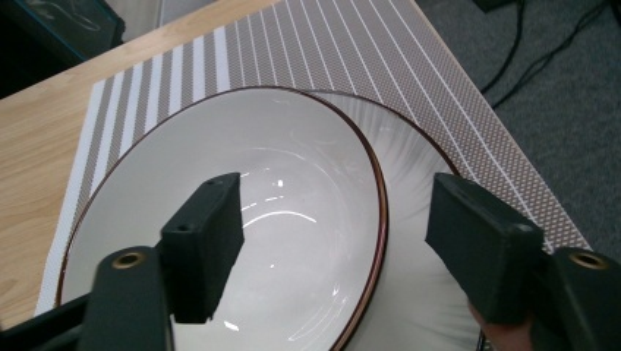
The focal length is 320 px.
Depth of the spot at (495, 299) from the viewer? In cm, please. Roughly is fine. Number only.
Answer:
7
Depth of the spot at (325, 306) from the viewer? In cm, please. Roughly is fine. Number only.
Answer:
15
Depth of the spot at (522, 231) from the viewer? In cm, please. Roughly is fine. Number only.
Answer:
6
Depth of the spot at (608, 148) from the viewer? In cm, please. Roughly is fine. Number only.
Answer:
78
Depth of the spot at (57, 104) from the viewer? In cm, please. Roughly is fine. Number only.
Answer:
33
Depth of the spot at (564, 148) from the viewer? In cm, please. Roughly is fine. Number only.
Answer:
81
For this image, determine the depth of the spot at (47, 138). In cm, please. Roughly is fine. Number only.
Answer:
30
